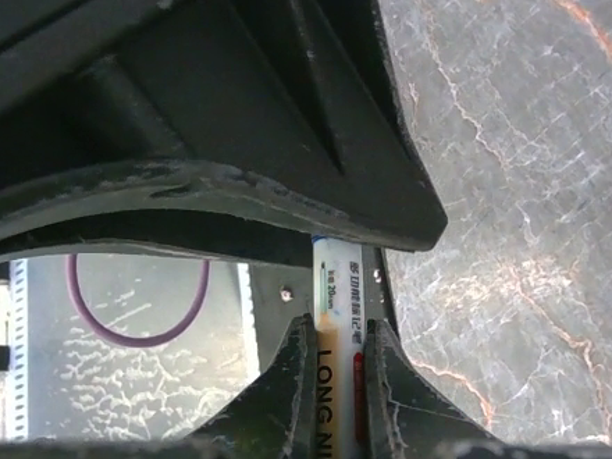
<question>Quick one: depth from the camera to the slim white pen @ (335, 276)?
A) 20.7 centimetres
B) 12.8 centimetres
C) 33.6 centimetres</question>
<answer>B)</answer>
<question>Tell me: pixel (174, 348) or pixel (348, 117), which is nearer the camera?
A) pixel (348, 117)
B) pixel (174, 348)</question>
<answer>A)</answer>
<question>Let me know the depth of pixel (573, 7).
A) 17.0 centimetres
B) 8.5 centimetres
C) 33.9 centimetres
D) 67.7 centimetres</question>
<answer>C)</answer>
